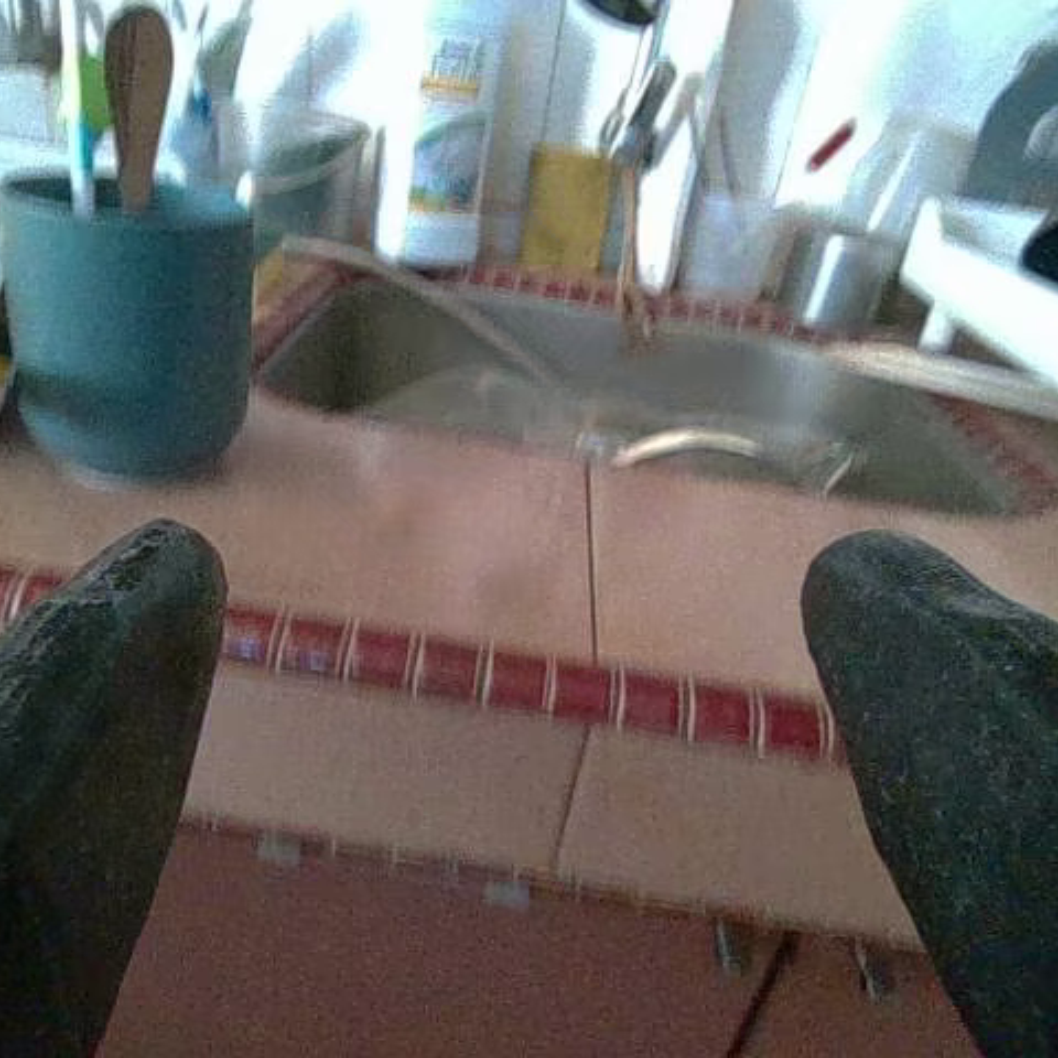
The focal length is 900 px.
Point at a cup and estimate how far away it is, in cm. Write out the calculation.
Pixel: (128, 303)
Edges: (9, 327), (250, 327)
Size in the image = 250 - 9 = 241 px
True size ≈ 7.6 cm
Distance from the camera = focal length · true size / size in the image = 900 · 7.6 / 241 = 28.4 cm
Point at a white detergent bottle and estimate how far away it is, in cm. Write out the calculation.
Pixel: (441, 120)
Edges: (386, 123), (491, 137)
Size in the image = √((491 - 386)² + (137 - 123)²) = 106 px
True size ≈ 7.5 cm
Distance from the camera = focal length · true size / size in the image = 900 · 7.5 / 106 = 63.7 cm
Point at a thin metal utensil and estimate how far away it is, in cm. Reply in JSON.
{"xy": [137, 38], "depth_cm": 22.2}
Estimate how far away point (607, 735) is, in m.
0.249
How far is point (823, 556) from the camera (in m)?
0.100
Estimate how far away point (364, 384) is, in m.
0.664
